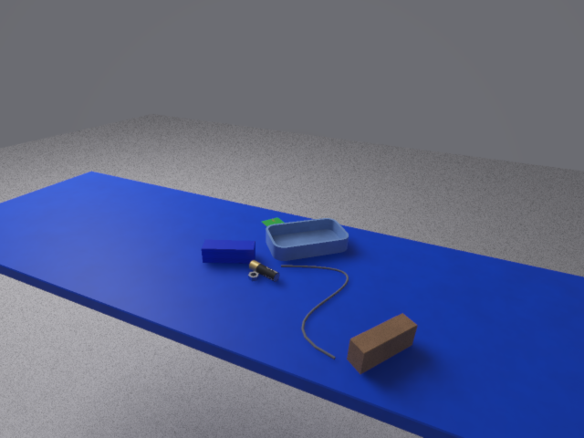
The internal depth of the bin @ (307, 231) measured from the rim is 3.1 centimetres.
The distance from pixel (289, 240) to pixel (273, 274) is 16.4 centimetres.
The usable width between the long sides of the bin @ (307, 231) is 10.2 centimetres.
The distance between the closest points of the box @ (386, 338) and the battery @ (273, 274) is 22.6 centimetres.
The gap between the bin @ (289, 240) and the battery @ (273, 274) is 5.0 centimetres.
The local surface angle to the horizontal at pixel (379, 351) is 89 degrees.
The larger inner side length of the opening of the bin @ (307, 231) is 18.0 centimetres.
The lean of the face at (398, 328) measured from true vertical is 89 degrees.
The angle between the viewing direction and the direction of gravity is 62 degrees.
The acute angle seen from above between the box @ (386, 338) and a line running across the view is 31 degrees.
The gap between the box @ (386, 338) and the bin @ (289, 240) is 26.2 centimetres.
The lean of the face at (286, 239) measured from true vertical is 90 degrees.
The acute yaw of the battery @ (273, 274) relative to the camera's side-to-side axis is 37 degrees.
